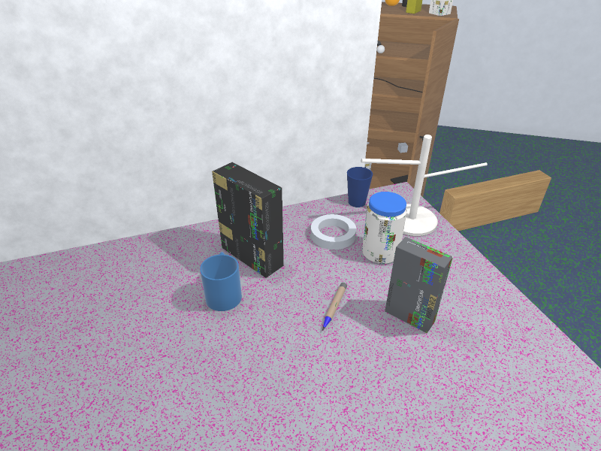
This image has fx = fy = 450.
- What is the true 3D distance from the jar seen at column 384, row 226 to the box seen at column 417, row 283? Give it in inches. A rough figure will do. Leave out the unit.
= 7
- What is the true 3D distance from the spot at pixel column 9, row 185 to the marker seen at column 334, row 304? Give it in inches. A rough figure will do. Leave out the unit.
= 38
- What is the true 3D distance from the spot at pixel column 134, row 341 to the spot at pixel column 386, row 224? Give it in inches. A rough figure will do. Leave out the unit.
= 22
- What is the true 3D distance from the spot at pixel column 323, row 243 to the spot at pixel column 167, row 355? Give it in inches. A rough figure will do. Leave out the unit.
= 17
- What is the true 3D distance from the spot at pixel column 387, row 263 to the spot at pixel column 240, row 212? Give it in inches. A rough figure will do. Leave out the unit.
= 14
- What distance separates the jar seen at column 384, row 226 from the camera? Give it in inches. A rough figure will do. Leave out the unit.
= 38
- Farther one, the spot at pixel column 9, row 185 or the marker seen at column 334, row 304?
= spot at pixel column 9, row 185
